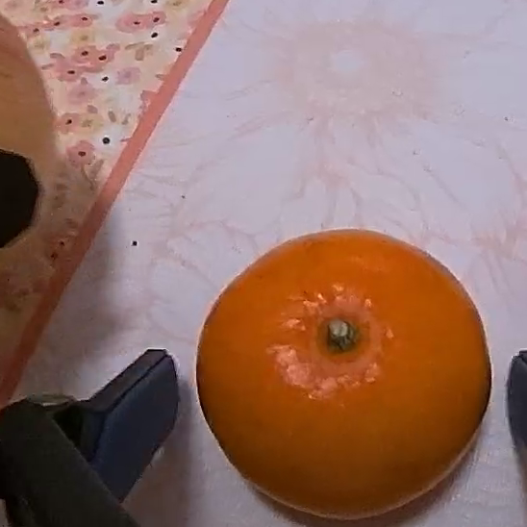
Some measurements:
how wide the orange at pixel <345, 376> is? No need to be exact. 5 centimeters wide.
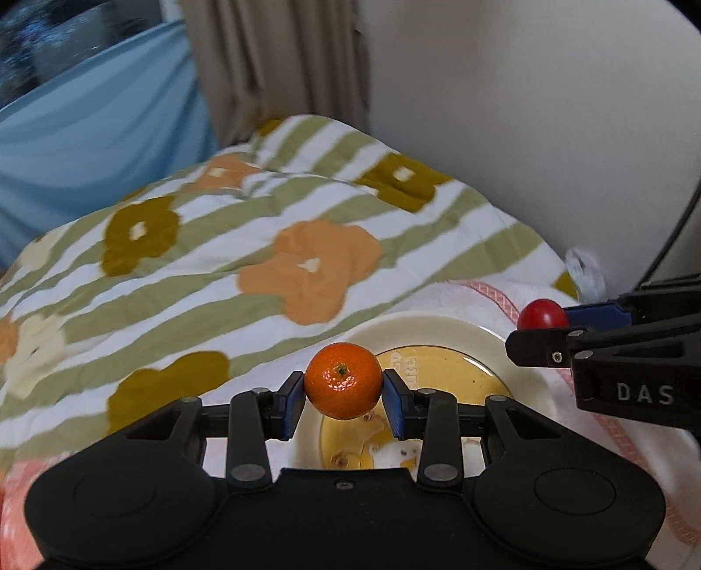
how wide the small orange is? No need to be exact. 3 centimeters wide.
